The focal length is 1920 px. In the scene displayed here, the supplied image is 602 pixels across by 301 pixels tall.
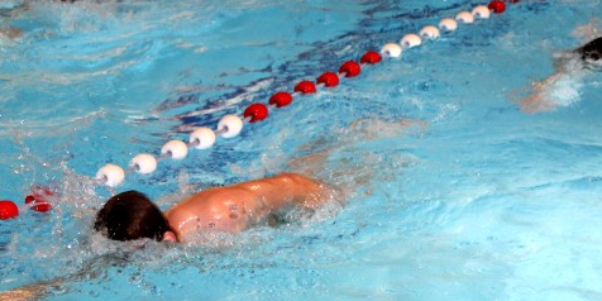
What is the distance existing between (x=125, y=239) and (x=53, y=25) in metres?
5.85

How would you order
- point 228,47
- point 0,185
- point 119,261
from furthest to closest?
point 228,47, point 0,185, point 119,261

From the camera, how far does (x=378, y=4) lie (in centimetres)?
1282

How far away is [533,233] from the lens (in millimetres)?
7112

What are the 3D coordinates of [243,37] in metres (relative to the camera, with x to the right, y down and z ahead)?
(-0.35, -0.69, 11.77)

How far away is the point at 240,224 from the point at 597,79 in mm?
3567

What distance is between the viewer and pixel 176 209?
668 centimetres

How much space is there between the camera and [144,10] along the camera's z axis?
1251 cm

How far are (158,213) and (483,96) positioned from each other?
3778mm

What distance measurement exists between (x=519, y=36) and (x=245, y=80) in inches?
75.8

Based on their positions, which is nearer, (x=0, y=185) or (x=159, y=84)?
(x=0, y=185)

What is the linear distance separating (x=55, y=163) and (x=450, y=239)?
2187mm

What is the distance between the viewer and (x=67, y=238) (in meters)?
7.01

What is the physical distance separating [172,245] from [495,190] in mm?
1837

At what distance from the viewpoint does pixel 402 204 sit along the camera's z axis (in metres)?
7.56

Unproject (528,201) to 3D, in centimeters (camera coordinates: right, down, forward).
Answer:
(90, 20, 761)

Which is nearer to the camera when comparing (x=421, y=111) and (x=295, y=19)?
(x=421, y=111)

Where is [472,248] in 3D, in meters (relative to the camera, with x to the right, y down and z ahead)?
(0.61, 0.35, 6.90)

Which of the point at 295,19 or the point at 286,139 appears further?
the point at 295,19

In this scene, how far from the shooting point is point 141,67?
1094 centimetres

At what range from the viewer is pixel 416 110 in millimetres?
9551

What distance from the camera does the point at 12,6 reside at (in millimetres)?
12055

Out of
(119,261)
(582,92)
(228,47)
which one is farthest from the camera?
(228,47)
